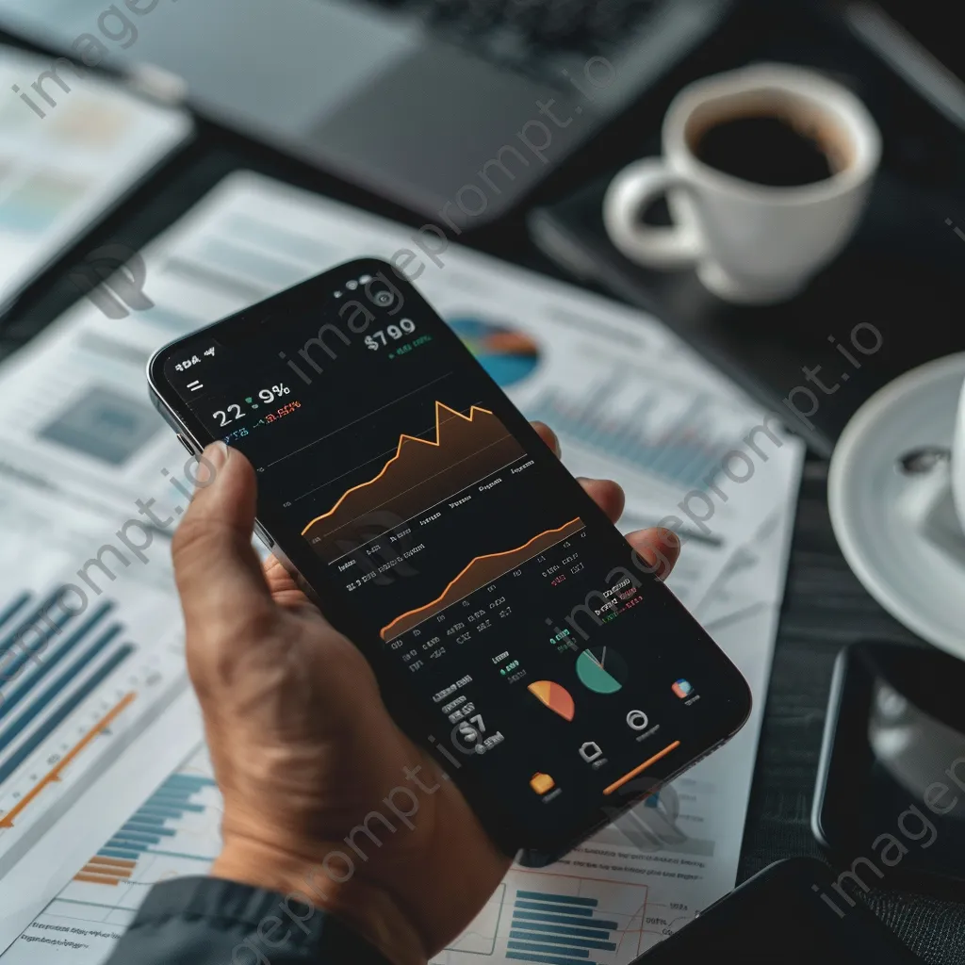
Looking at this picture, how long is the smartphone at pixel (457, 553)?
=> Maybe 16.0 cm.
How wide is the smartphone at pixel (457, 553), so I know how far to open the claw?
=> Around 6.8 cm, I'd say.
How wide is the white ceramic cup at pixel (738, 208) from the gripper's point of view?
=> roughly 7.3 cm
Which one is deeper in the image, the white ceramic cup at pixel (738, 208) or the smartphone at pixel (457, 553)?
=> The white ceramic cup sits farther back.
